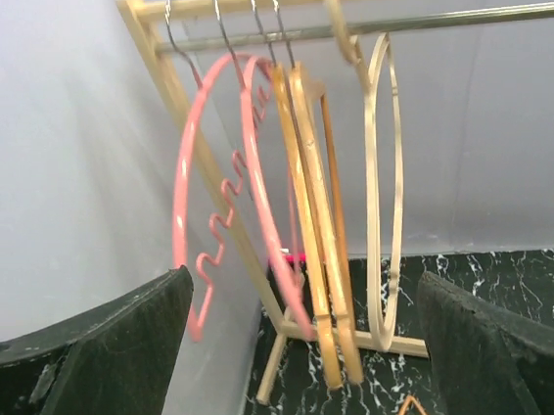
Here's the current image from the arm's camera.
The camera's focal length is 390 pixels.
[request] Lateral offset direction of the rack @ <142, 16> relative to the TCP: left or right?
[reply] left
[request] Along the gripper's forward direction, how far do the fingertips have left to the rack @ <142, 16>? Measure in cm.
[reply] 27.2 centimetres
